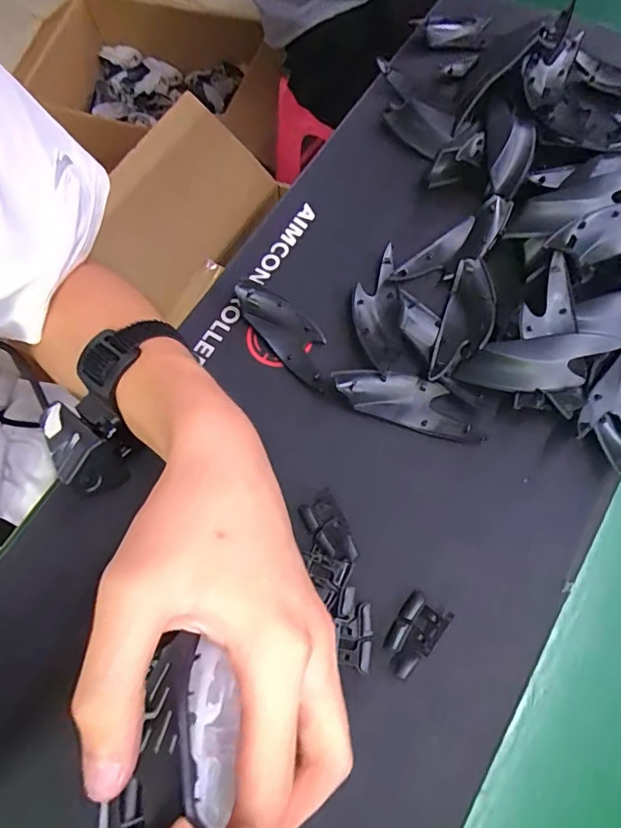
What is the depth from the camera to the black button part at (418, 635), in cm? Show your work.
Edge pixels: (445, 611), (398, 679)
Physical size parallel to the image plane ≈ 4.5 cm
Size in pixels = √((445 − 398)² + (679 − 611)²) = 83 px
Focal length ≈ 490 px
Depth = focal length × physical size / size in pixels = 490 × 4.5 / 83 = 26.6 cm
